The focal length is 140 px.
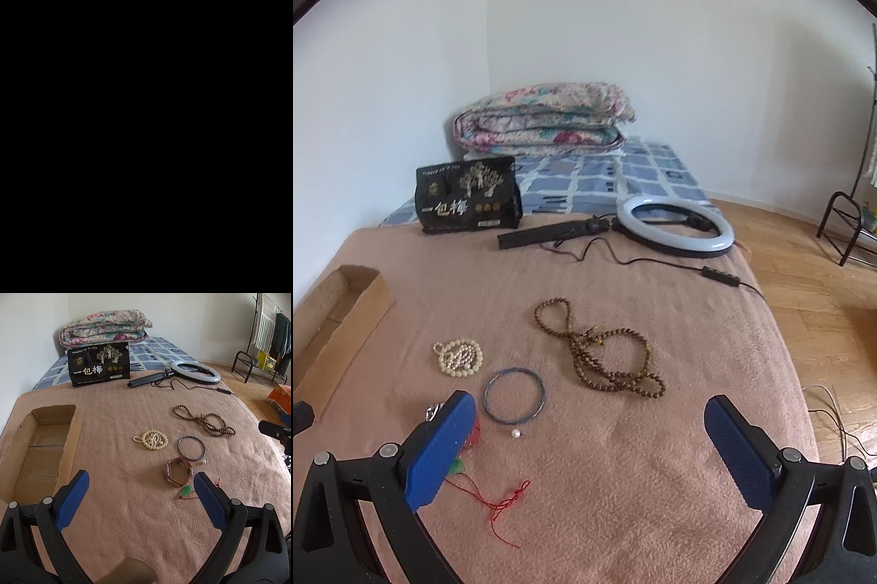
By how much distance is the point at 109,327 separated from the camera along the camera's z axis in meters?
0.77

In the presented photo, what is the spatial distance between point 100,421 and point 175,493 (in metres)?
0.26

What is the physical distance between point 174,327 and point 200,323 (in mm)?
382

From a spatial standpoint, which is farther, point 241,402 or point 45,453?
point 241,402

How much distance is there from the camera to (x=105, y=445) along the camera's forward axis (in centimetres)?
30.5

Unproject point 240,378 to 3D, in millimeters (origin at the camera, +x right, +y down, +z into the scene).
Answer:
(1312, -800, 1436)

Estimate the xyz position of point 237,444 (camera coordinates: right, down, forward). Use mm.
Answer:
(257, 19, 322)

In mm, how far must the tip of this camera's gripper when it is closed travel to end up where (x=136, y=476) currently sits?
139

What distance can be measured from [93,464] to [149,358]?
2.325ft

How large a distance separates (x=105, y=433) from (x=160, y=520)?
23.2cm

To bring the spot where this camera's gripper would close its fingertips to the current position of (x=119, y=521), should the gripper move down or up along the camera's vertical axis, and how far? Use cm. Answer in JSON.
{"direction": "down", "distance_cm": 11.4}

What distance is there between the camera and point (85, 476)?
104mm

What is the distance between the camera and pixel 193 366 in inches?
25.56

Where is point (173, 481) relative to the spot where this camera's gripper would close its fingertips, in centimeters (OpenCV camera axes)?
(5.9, 4.9, 11.5)

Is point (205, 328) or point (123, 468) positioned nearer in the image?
point (123, 468)

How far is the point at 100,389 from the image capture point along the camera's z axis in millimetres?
455

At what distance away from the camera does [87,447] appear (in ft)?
0.98

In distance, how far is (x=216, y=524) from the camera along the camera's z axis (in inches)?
2.64

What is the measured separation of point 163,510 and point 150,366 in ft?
2.08

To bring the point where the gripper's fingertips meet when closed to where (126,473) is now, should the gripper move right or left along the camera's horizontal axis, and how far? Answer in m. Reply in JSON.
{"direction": "left", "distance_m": 0.031}

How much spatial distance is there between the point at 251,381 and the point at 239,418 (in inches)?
71.89

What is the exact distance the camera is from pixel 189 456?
0.30 meters

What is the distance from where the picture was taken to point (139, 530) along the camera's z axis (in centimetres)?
19.9

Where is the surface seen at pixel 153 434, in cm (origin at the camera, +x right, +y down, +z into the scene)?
(1.8, -0.9, 33.0)

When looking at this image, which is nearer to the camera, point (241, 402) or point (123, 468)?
point (123, 468)

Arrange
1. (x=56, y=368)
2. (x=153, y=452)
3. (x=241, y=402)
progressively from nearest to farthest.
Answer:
(x=153, y=452)
(x=241, y=402)
(x=56, y=368)

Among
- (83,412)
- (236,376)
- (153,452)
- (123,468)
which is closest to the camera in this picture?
(123,468)
